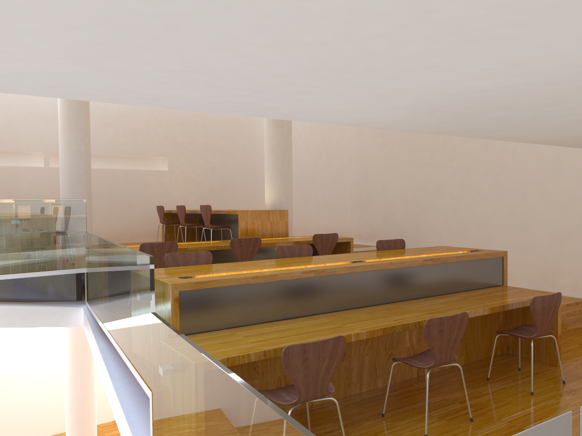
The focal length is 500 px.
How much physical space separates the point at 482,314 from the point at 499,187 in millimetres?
3110

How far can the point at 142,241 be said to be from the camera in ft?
31.6

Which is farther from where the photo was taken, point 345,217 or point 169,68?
point 345,217

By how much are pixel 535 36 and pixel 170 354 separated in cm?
227

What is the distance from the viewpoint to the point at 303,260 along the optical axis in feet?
13.3

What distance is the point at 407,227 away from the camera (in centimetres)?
757

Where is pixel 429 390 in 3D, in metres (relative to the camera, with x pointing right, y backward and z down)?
(1.00, -3.66, 1.26)

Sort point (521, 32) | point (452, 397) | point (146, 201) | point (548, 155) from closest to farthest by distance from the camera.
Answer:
point (521, 32) < point (452, 397) < point (548, 155) < point (146, 201)

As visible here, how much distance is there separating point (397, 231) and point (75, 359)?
16.7 feet

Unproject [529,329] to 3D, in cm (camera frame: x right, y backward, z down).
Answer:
(185, -391, 87)

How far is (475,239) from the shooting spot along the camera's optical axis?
6572mm

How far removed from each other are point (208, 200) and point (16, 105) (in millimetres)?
3810

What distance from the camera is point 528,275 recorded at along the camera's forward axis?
5957 millimetres

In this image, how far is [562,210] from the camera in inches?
221

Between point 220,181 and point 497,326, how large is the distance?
7.06m

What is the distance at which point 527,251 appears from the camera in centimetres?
597

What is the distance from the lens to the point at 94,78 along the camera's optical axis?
73 cm

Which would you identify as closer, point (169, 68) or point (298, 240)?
point (169, 68)

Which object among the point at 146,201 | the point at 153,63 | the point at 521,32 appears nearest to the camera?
the point at 521,32

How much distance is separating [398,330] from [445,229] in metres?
4.13

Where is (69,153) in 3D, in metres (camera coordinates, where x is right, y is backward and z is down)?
(-3.15, -7.17, -0.92)

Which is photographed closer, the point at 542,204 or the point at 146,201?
the point at 542,204

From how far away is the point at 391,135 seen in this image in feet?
25.7
